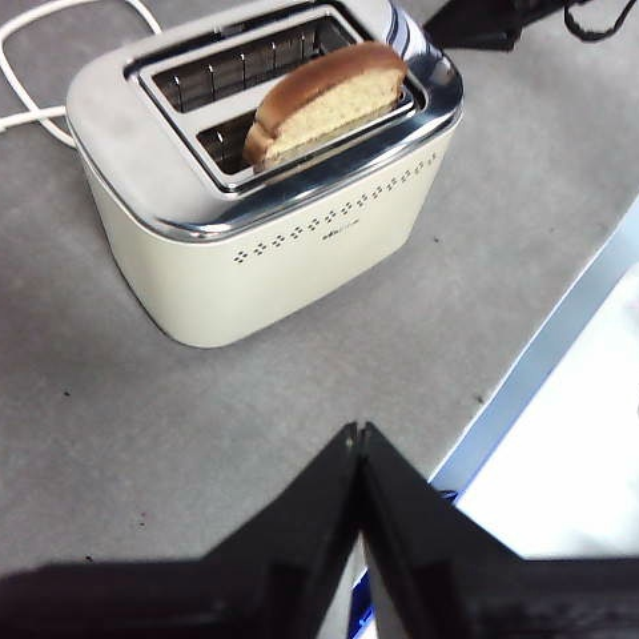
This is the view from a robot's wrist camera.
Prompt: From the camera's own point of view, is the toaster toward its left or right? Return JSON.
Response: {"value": "left"}

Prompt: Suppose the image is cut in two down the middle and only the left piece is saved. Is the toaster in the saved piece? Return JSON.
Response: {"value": "yes"}

